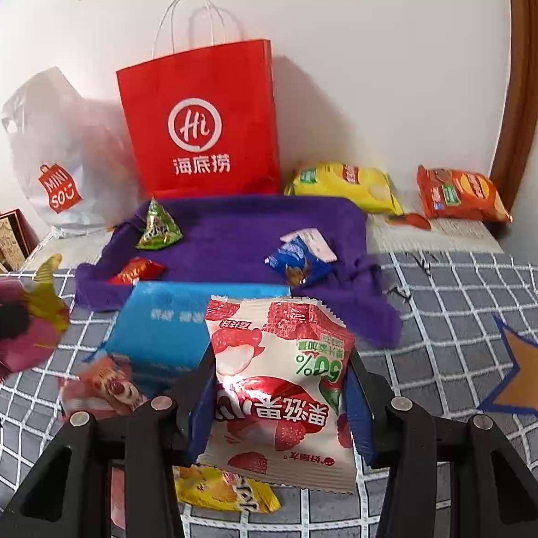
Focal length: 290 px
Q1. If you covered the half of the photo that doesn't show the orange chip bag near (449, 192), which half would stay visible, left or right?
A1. Right

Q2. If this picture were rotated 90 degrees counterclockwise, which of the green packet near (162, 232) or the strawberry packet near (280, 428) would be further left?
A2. The green packet

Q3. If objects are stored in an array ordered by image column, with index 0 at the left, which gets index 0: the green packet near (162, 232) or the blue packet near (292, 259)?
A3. The green packet

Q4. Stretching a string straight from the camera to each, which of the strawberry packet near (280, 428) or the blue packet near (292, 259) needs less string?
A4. The strawberry packet

